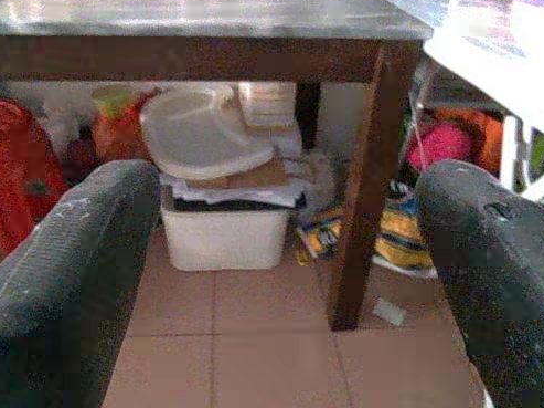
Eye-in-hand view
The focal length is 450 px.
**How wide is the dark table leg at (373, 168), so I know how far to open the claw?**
7.1 cm

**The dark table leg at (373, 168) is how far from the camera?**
78.9 cm

